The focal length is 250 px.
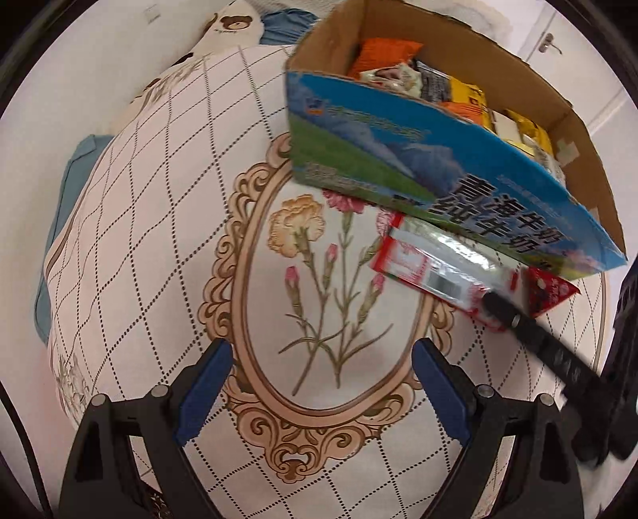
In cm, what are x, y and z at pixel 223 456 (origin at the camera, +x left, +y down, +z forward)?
(9.3, 17.3, 16.7)

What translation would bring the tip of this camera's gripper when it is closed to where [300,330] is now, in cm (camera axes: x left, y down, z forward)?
(1.7, 1.1, 5.4)

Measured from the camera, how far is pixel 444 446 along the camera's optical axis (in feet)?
0.535

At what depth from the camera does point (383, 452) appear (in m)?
0.171

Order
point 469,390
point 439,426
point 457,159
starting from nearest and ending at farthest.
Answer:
point 469,390 < point 457,159 < point 439,426

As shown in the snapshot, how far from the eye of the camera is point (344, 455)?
0.565ft

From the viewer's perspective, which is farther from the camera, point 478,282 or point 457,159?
point 478,282

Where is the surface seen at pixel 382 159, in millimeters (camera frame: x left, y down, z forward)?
(-37, -68, 135)

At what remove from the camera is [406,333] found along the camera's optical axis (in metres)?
0.183

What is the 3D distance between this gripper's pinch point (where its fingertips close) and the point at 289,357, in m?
0.064

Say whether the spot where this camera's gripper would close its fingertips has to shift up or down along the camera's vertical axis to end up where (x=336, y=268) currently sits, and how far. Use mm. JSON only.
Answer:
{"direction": "up", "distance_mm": 38}

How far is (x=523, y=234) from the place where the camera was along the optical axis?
148mm

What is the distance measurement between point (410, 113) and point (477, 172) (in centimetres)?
5.5

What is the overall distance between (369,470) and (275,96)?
38.8 centimetres

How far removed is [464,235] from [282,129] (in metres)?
0.195

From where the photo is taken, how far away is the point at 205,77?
229 millimetres

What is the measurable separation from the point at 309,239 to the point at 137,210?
0.613 ft

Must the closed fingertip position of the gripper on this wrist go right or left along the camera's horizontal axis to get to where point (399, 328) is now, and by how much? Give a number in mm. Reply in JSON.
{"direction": "right", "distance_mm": 62}

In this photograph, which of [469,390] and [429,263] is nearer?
[469,390]

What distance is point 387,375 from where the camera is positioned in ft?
0.591

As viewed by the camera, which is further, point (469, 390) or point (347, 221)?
point (347, 221)

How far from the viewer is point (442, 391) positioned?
0.075 metres

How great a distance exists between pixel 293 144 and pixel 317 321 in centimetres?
12.9

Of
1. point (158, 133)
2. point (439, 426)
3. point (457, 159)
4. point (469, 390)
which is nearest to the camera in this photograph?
point (469, 390)

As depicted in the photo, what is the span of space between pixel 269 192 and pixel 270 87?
0.479ft

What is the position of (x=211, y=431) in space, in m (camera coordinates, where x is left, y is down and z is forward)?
(0.099, 0.143, 0.168)

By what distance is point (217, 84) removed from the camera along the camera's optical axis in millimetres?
224
